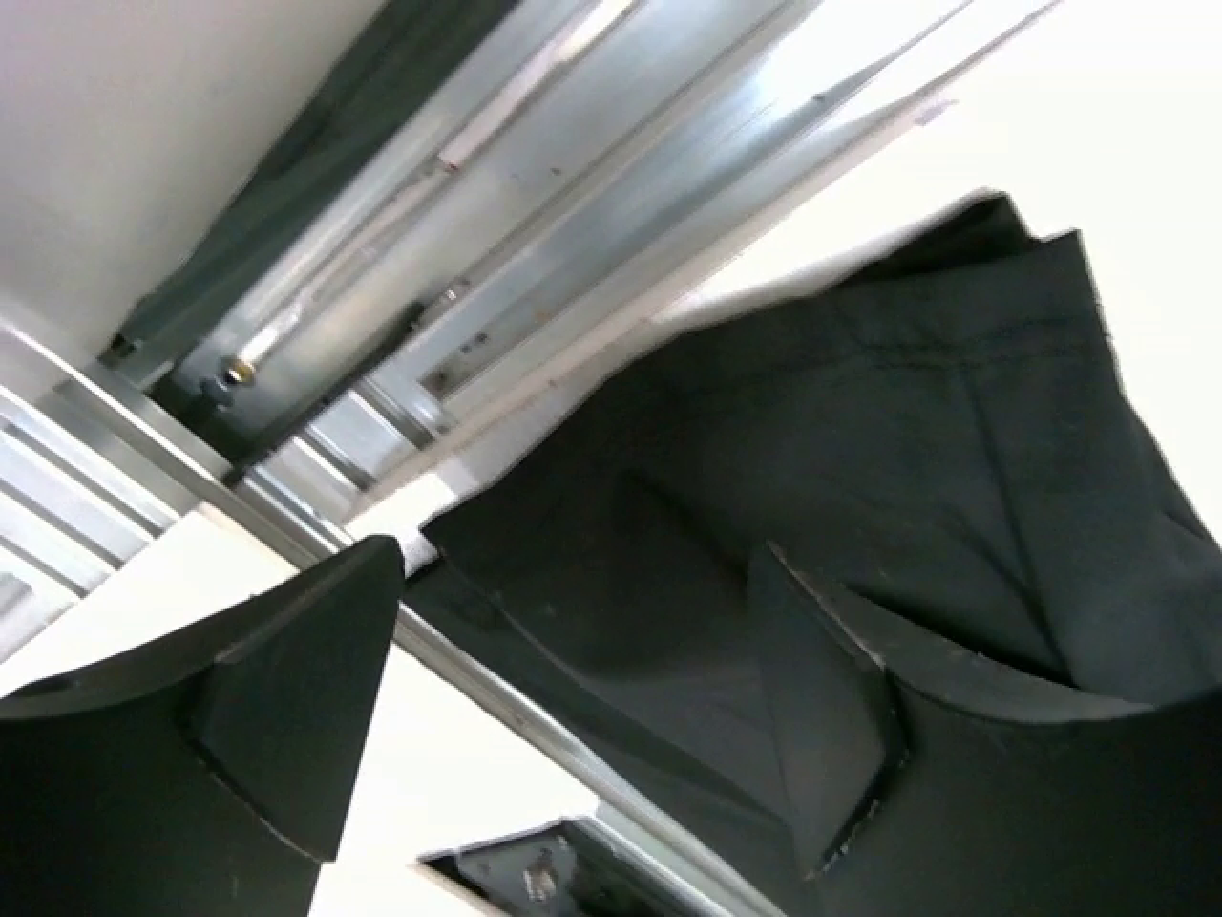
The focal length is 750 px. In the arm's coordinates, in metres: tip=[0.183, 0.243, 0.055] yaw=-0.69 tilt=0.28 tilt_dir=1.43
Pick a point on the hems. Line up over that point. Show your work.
Hems: pixel (993, 251)
Spot straight below the gripper: (606, 415)
Error right in the image ≈ 0.077 m
Error up in the image ≈ 0.049 m
Image right, in the arm's axes = (cos(yaw), sin(yaw)) = (cos(-0.69), sin(-0.69)) = (0.771, -0.637)
Image up, in the arm's axes = (-sin(yaw), cos(yaw)) = (0.637, 0.771)
Move = error right × image right + error up × image up = 0.077 × (0.771, -0.637) + 0.049 × (0.637, 0.771) = (0.091, -0.011) m
Target = tip + move = (0.183, 0.243) + (0.091, -0.011) = (0.274, 0.232) m
Length of the move = √(0.091² + (-0.011)²) = 0.092 m
Already lined up (within 0.02 m)? 0.092 ≥ 0.02, so no
